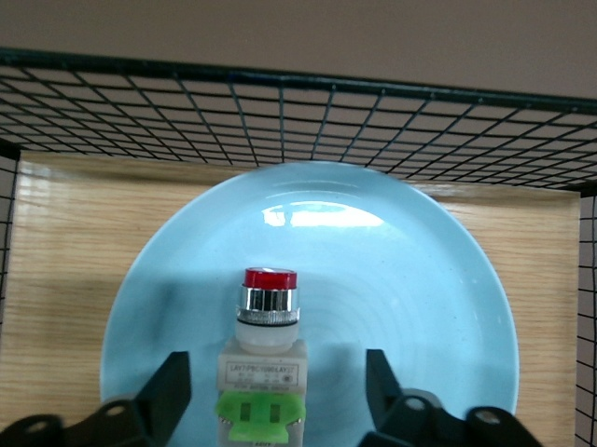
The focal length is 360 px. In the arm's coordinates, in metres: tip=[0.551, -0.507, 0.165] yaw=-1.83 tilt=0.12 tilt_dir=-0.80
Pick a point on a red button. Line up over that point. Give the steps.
Red button: pixel (266, 359)
Where the gripper would land: (278, 363)
Gap right in the picture: about -0.005 m
Gap up in the picture: about 0.007 m
Picture right, in the arm's axes = (cos(yaw), sin(yaw)) = (cos(-1.83), sin(-1.83)) = (-0.256, -0.967)
Picture up, in the arm's axes = (-sin(yaw), cos(yaw)) = (0.967, -0.256)
Move = gap right * picture right + gap up * picture up = -0.005 * (-0.256, -0.967) + 0.007 * (0.967, -0.256) = (0.008, 0.003) m
Target = tip + move = (0.551, -0.507) + (0.008, 0.003) = (0.559, -0.504) m
Distance to move = sqrt(0.008^2 + 0.003^2) = 0.009 m
Lined up to begin with (within 0.02 m)? 0.009 < 0.02, so yes
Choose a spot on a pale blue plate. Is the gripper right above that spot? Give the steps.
Pale blue plate: pixel (420, 307)
Where the gripper would land: (278, 363)
Gap right in the picture: about 0.071 m
Gap up in the picture: about 0.021 m
Picture right, in the arm's axes = (cos(yaw), sin(yaw)) = (cos(-1.83), sin(-1.83)) = (-0.256, -0.967)
Picture up, in the arm's axes = (-sin(yaw), cos(yaw)) = (0.967, -0.256)
Move = gap right * picture right + gap up * picture up = 0.071 * (-0.256, -0.967) + 0.021 * (0.967, -0.256) = (0.002, -0.074) m
Target = tip + move = (0.551, -0.507) + (0.002, -0.074) = (0.553, -0.581) m
Distance to move = sqrt(0.002^2 + (-0.074)^2) = 0.074 m
Lined up (within 0.02 m)? 0.074 >= 0.02, so no
